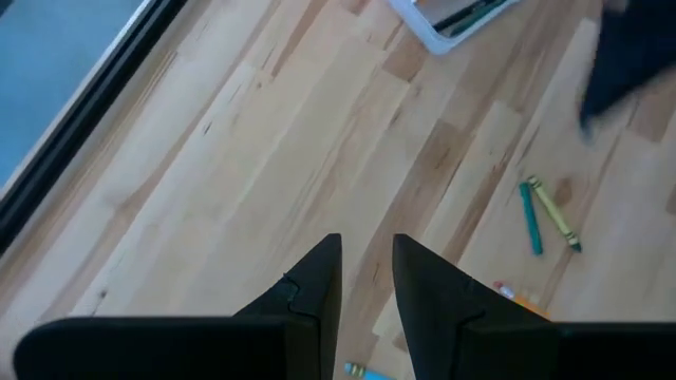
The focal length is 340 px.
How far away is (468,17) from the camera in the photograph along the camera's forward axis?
15.18 inches

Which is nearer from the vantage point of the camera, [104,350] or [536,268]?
[104,350]

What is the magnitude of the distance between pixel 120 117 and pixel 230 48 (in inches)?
5.57

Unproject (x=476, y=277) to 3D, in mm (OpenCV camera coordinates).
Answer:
(137, 85, 343)

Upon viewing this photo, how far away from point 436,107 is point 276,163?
18.4 centimetres

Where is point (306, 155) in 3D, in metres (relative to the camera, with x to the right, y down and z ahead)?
(-0.035, -0.039, 0.362)

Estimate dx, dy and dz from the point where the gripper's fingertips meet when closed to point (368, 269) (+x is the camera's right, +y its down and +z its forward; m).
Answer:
(0.018, 0.058, 0.234)

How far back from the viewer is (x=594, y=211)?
0.355 meters

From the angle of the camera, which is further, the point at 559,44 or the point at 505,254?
the point at 559,44

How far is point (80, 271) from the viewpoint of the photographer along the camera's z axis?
0.341 m

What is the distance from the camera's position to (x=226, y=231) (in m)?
0.349

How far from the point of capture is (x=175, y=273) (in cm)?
34.2

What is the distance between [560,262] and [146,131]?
1.491 ft

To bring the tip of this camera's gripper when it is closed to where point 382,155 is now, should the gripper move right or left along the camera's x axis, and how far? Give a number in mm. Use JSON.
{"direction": "right", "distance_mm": 35}

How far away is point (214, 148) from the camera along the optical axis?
363mm

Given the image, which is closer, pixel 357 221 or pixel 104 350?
pixel 104 350

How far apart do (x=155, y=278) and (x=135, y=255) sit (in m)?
0.031

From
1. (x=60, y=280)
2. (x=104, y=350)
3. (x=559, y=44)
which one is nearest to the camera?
(x=104, y=350)

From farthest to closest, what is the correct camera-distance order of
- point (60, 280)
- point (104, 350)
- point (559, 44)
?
1. point (559, 44)
2. point (60, 280)
3. point (104, 350)

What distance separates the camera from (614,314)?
0.338 m

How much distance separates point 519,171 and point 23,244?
1.700 ft

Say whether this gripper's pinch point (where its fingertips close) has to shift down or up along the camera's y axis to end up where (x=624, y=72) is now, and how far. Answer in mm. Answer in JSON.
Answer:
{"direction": "up", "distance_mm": 99}

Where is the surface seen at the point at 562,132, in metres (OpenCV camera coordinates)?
(0.242, -0.065, 0.369)

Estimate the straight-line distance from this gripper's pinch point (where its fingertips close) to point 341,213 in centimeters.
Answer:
24.3

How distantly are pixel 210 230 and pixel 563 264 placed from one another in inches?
14.23

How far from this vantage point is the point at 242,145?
1.193ft

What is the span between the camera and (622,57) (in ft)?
0.726
